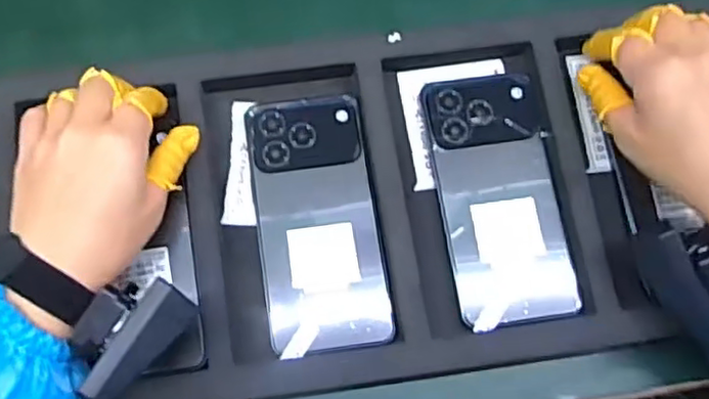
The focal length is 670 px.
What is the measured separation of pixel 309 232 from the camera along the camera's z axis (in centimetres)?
40.9

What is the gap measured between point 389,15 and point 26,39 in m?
0.25

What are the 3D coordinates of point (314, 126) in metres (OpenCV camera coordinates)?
(-0.026, -0.046, 0.426)

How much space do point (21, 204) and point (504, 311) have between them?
281mm

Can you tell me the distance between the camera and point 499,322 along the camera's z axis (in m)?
0.40

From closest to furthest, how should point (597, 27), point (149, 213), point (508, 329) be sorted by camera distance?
point (149, 213)
point (508, 329)
point (597, 27)

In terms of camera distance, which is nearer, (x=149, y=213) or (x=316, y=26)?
(x=149, y=213)

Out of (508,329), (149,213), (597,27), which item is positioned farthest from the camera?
(597,27)

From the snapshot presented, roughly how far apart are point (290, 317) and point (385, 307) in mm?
58

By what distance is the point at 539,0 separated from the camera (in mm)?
462

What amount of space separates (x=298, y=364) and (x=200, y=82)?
0.18 m

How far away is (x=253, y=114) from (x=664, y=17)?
252 mm

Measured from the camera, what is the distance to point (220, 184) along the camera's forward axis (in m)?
0.42

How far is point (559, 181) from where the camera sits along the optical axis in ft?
1.40

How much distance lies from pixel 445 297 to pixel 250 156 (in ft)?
0.49

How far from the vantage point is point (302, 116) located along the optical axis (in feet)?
1.40

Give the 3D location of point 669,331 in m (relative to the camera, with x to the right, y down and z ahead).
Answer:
(0.180, 0.076, 0.389)

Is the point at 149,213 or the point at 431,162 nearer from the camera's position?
the point at 149,213

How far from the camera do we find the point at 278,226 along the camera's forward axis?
40.9 centimetres

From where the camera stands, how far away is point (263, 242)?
406 millimetres

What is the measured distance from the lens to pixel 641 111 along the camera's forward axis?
392 mm

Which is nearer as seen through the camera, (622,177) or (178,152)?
(178,152)

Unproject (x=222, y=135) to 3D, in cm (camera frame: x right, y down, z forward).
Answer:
(-8.5, -4.1, 42.7)
